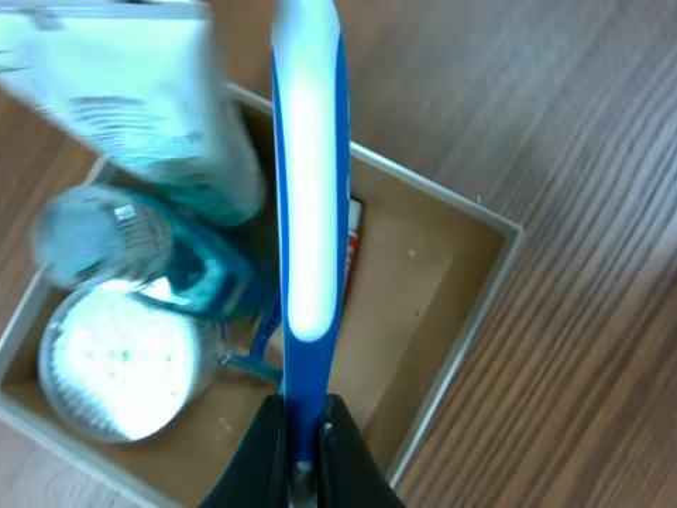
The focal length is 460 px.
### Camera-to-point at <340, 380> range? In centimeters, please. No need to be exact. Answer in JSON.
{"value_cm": 30}

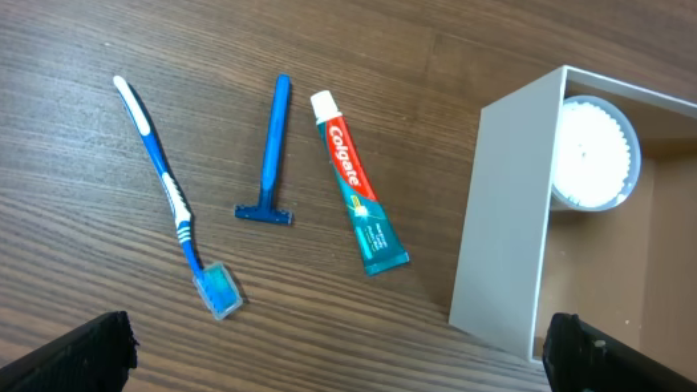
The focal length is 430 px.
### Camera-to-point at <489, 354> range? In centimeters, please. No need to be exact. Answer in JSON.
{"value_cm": 36}

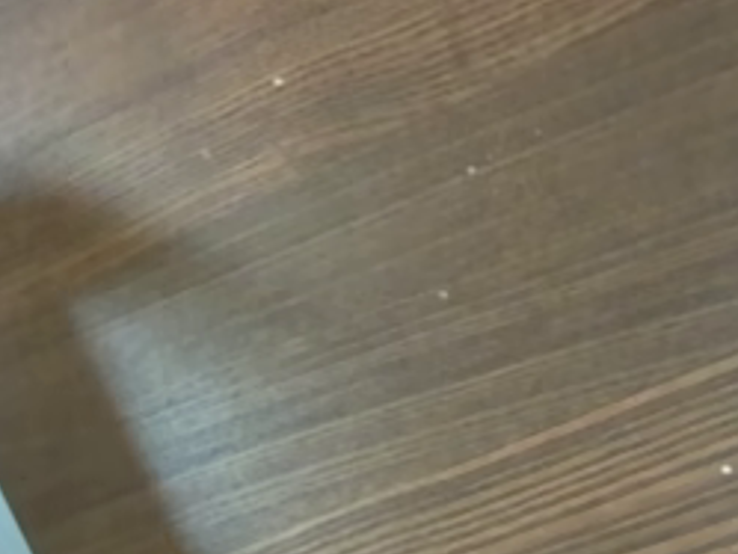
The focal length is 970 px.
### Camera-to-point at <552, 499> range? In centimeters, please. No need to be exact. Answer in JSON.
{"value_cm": 33}

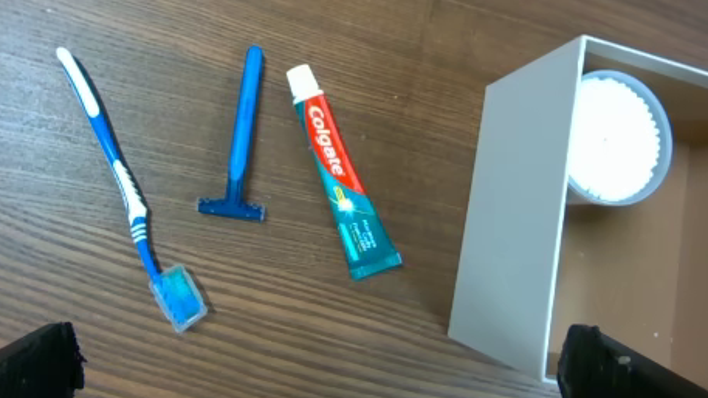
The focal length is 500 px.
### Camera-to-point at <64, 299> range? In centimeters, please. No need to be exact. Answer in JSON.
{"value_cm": 29}

